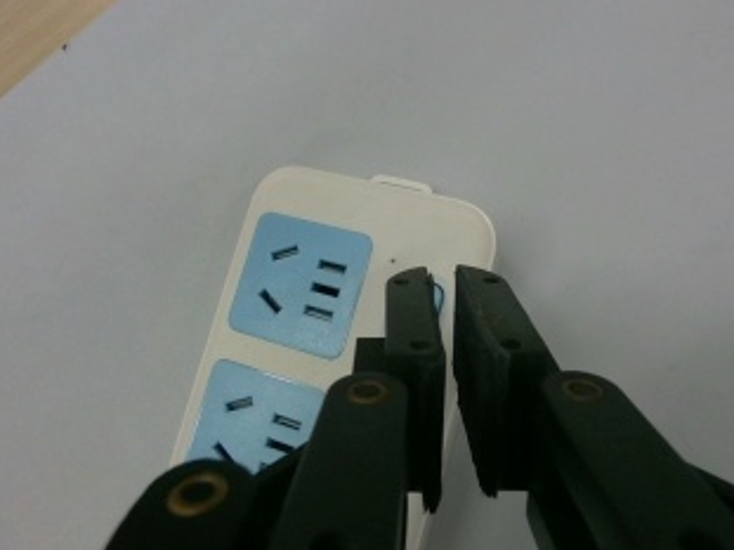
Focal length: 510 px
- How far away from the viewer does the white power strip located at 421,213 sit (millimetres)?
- 134 mm
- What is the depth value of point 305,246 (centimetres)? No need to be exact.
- 14 cm
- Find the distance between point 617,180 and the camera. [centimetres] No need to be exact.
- 15 cm
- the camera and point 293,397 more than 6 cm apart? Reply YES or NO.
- YES
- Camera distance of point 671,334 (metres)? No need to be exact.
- 0.14 m
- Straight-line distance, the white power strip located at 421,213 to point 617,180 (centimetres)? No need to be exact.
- 6 cm
